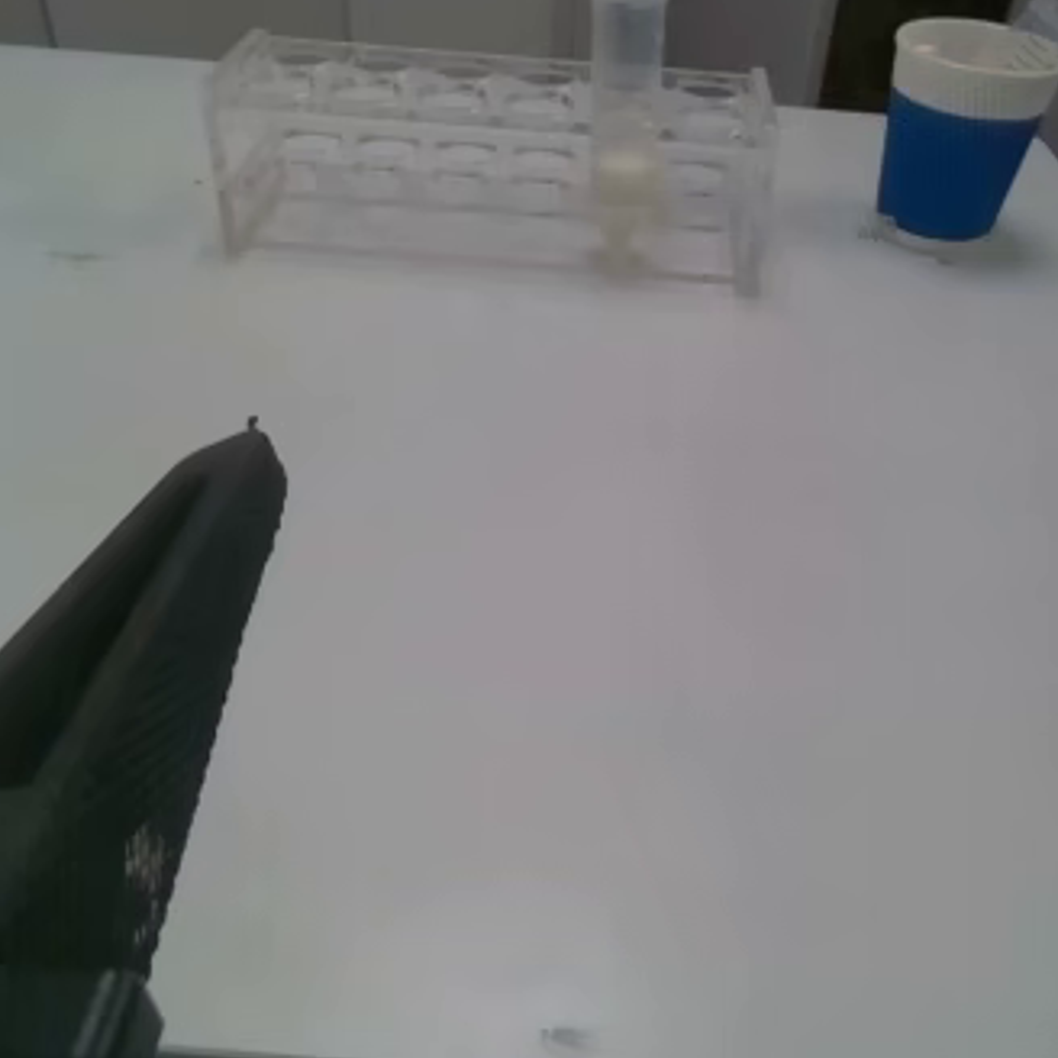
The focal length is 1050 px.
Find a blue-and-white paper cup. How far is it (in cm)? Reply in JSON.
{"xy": [975, 66], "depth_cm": 49.0}
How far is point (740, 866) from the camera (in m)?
0.254
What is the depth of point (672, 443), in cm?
38.1
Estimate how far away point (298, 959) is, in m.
0.230
